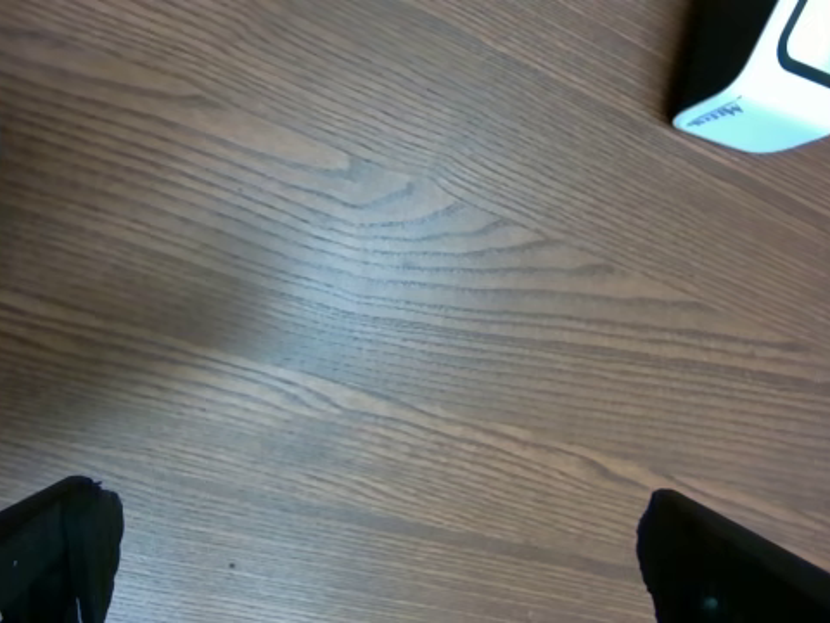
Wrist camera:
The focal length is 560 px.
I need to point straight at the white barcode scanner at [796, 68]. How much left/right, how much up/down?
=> It needs 23.0 cm right and 5.9 cm up.
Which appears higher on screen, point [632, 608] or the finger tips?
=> The finger tips are higher in the photo.
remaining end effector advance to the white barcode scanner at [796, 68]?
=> 26.0 cm along the approach axis.
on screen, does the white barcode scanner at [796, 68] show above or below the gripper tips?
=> The white barcode scanner at [796, 68] appears above the gripper tips in the picture.
